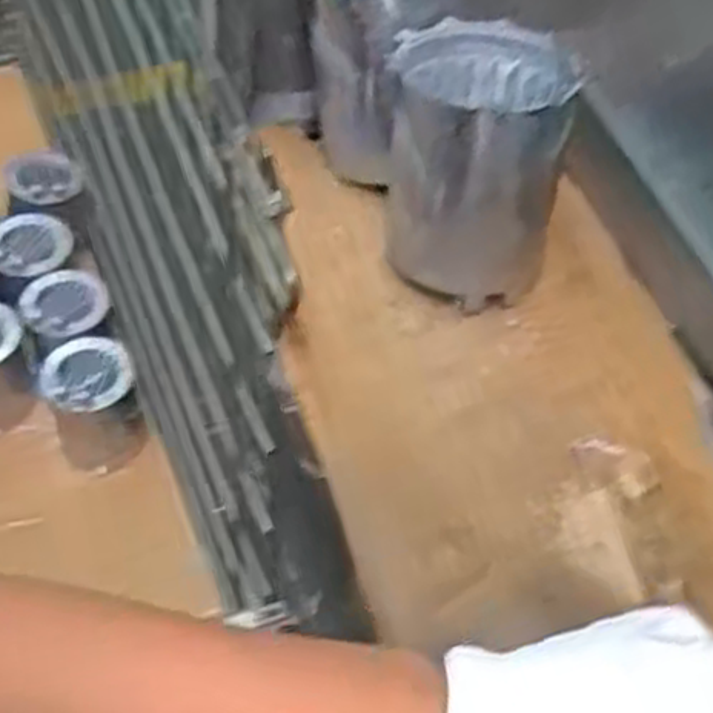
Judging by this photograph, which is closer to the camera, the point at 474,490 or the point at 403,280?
the point at 474,490

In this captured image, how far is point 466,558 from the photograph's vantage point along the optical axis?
0.484 meters

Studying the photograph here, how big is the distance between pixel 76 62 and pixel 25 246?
0.562m

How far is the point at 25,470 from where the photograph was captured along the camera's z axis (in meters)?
1.097

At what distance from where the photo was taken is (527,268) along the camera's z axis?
1.863 ft

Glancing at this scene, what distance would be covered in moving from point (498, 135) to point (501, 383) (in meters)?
0.128

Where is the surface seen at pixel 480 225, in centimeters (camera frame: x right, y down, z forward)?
(6.2, -6.6, 54.8)

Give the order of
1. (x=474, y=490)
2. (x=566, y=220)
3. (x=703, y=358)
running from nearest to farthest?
(x=474, y=490) → (x=703, y=358) → (x=566, y=220)

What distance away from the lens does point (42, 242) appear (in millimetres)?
1141

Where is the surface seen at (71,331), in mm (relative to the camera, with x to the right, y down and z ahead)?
(-282, -25, 1066)

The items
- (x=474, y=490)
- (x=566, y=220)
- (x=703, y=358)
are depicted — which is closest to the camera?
(x=474, y=490)

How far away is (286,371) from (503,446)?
4.44 inches

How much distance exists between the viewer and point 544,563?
490 mm

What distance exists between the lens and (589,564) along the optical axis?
49.8cm

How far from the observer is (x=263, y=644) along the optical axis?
36.1 cm

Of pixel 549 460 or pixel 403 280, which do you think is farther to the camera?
pixel 403 280

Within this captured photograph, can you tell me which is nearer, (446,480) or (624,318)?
(446,480)

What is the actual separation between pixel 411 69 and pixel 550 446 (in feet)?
0.675

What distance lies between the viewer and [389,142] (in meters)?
0.592

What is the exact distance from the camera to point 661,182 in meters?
0.583

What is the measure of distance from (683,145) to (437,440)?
22.3 centimetres

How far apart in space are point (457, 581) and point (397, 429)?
0.083 metres

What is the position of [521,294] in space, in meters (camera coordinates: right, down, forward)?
(0.089, -0.033, 0.584)
